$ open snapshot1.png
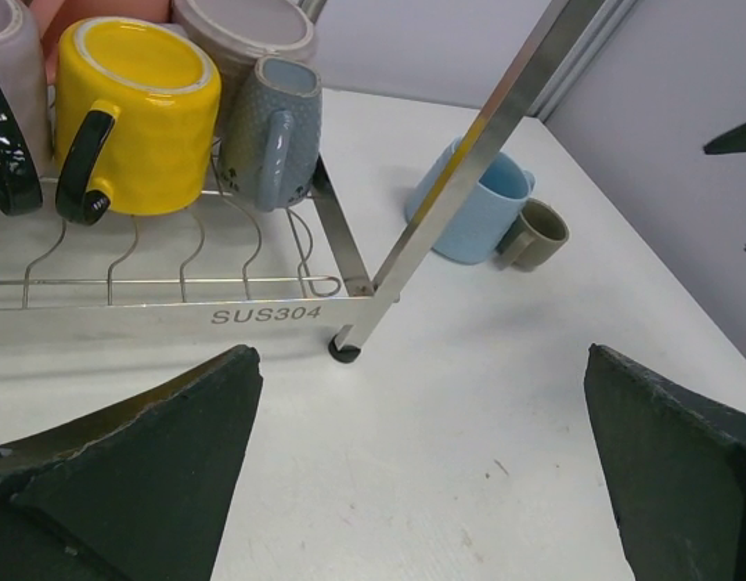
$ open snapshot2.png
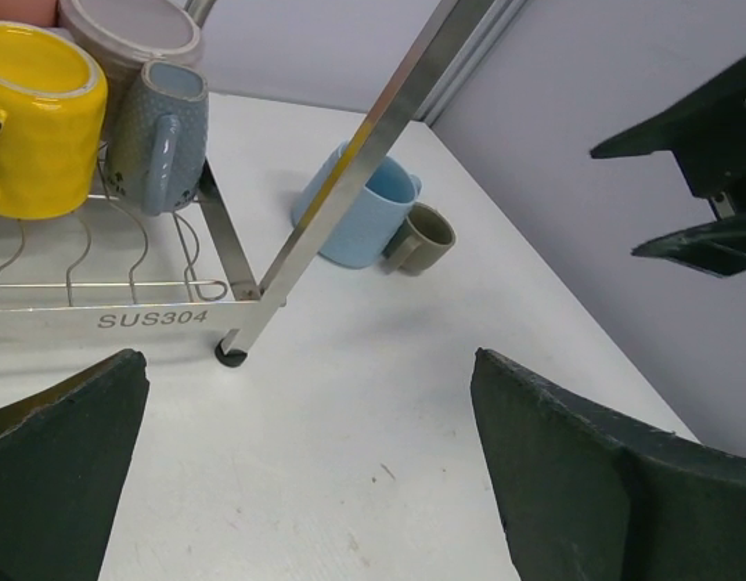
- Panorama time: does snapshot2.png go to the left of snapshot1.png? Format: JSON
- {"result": "no"}
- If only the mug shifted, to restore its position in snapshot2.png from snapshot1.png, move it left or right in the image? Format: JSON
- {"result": "left"}
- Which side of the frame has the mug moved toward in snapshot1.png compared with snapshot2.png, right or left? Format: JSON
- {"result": "right"}
